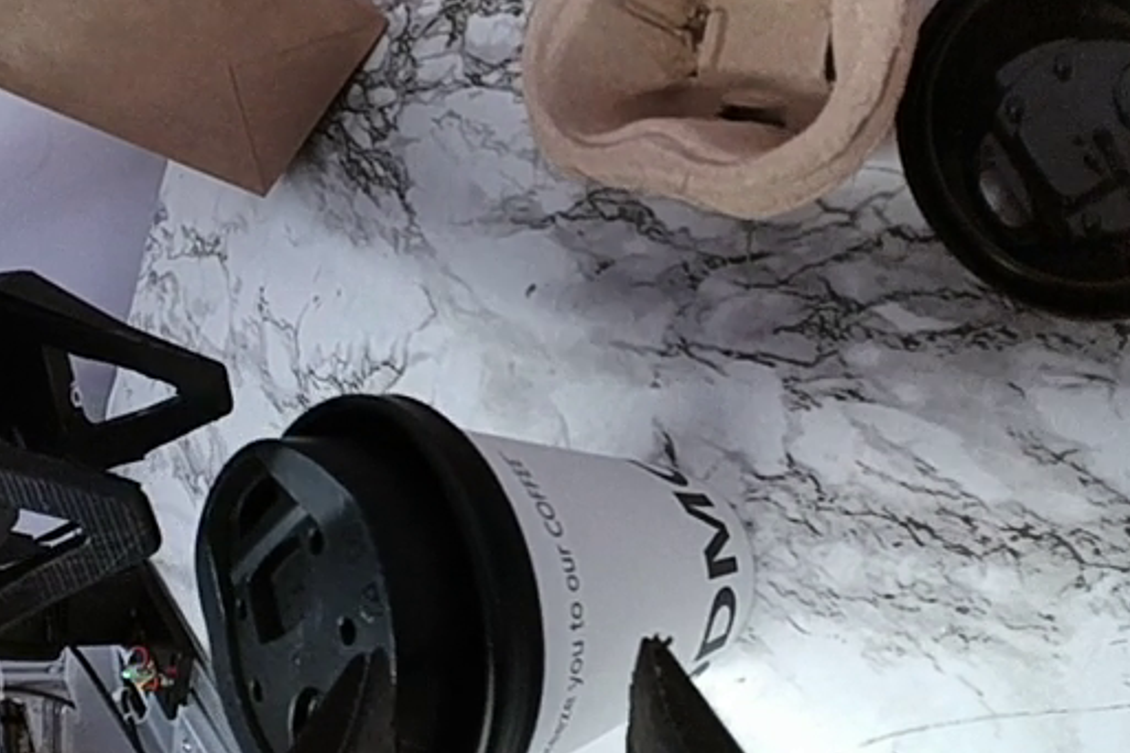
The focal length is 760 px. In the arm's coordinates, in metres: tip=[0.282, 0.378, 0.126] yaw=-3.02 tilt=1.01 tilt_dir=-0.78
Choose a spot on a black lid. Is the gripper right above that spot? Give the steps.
Black lid: at (1060, 122)
Spot straight below the gripper: (825, 588)
Gap right in the picture: about 0.078 m
Gap up in the picture: about 0.102 m
Picture right, in the arm's axes = (cos(yaw), sin(yaw)) = (cos(-3.02), sin(-3.02)) = (-0.993, -0.121)
Picture up, in the arm's axes = (-sin(yaw), cos(yaw)) = (0.121, -0.993)
Move = gap right * picture right + gap up * picture up = 0.078 * (-0.993, -0.121) + 0.102 * (0.121, -0.993) = (-0.065, -0.111) m
Goal = tip + move = (0.282, 0.378) + (-0.065, -0.111) = (0.217, 0.267) m
Length of the move = sqrt((-0.065)^2 + (-0.111)^2) = 0.129 m
Lined up (within 0.02 m)? 0.129 >= 0.02, so no
